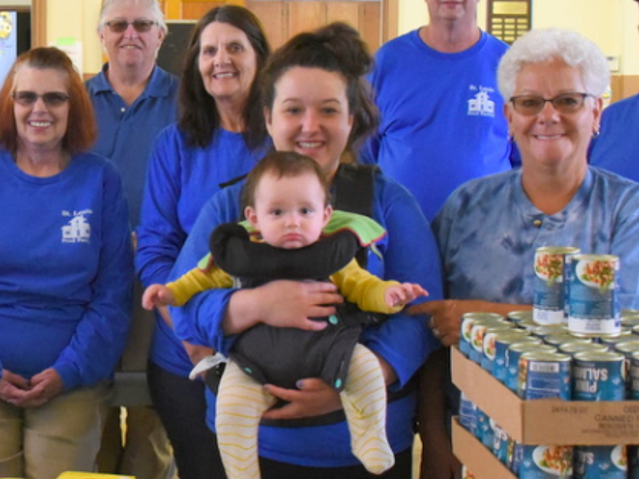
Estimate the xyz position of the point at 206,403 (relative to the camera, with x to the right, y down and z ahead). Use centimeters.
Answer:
(-25, 36, 265)

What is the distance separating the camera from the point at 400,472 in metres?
2.52

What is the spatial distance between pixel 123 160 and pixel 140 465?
0.88m

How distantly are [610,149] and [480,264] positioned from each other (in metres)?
0.58

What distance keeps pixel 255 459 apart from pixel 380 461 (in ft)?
0.72

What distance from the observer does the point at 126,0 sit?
347 cm

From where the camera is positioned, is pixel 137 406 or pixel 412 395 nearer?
pixel 412 395

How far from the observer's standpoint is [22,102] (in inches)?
115

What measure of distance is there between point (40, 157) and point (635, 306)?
4.88 ft

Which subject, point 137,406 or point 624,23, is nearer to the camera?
point 137,406

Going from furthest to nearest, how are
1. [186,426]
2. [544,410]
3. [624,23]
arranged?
[624,23]
[186,426]
[544,410]

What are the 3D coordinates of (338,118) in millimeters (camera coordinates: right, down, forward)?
(33, -231, 2397)

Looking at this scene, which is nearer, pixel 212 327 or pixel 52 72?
pixel 212 327

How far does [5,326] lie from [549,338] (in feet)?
4.99

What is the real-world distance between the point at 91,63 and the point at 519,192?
26.4 ft

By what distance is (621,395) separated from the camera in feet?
5.56

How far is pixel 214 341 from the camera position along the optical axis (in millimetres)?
2255

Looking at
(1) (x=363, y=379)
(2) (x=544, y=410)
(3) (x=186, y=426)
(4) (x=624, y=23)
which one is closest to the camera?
(2) (x=544, y=410)

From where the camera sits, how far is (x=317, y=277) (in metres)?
2.21

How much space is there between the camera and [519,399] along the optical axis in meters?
1.68

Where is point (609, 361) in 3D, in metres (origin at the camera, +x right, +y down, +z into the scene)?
(0.38, 0.17, 1.69)

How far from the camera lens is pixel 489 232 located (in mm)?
2380

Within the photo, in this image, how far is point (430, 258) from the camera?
7.77 ft
